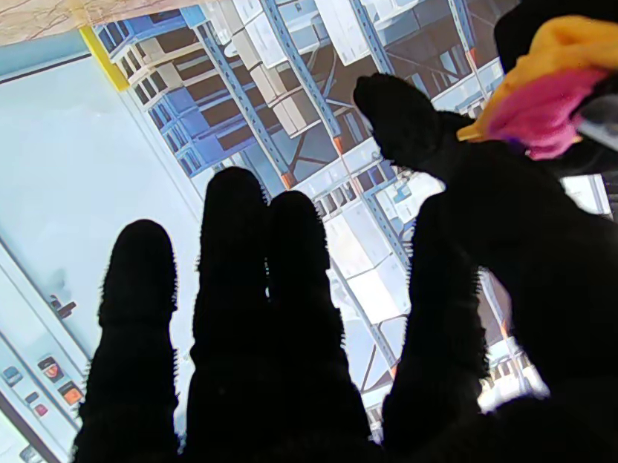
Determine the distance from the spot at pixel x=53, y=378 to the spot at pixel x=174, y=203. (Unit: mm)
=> Around 196 mm, point to point.
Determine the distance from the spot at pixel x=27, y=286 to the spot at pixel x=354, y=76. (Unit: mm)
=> Around 465 mm, point to point.
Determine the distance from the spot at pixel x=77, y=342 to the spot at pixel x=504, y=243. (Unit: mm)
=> Around 411 mm, point to point.
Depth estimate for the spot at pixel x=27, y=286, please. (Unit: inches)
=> The depth is 14.2 in.
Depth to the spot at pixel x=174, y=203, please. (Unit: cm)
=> Approximately 42.8 cm.
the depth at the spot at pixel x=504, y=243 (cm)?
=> Around 7.1 cm.
